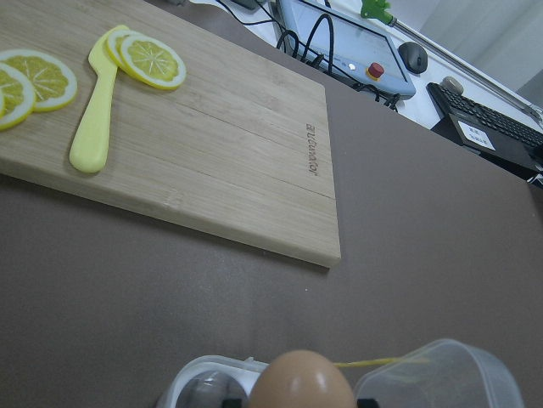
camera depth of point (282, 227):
31 centimeters
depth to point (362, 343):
31 centimeters
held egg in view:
Y
